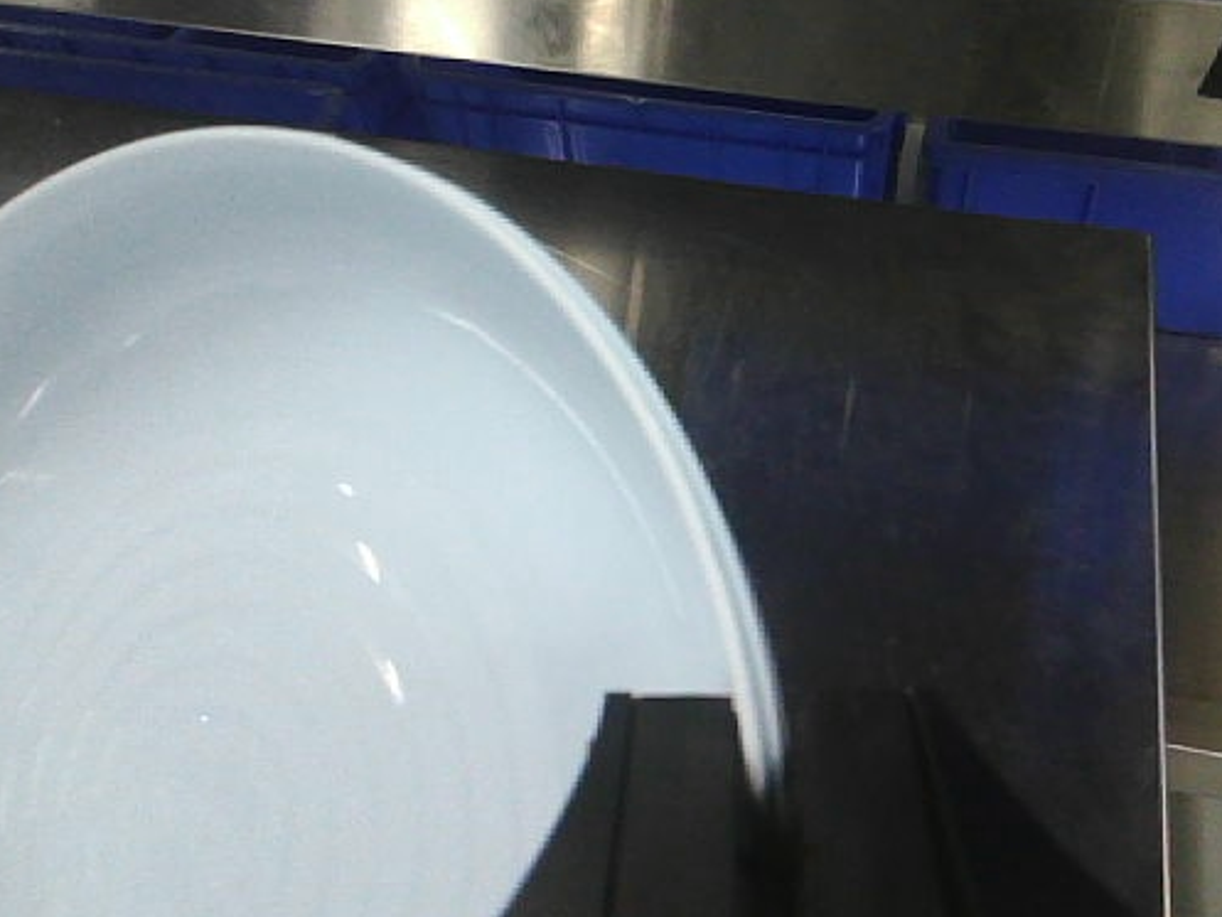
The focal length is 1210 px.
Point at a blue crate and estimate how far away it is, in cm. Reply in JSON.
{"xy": [571, 119], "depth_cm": 109.3}
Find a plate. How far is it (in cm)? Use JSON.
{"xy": [347, 502], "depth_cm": 17.8}
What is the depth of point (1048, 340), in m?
0.46
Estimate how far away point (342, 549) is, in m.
0.18
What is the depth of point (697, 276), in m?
0.49
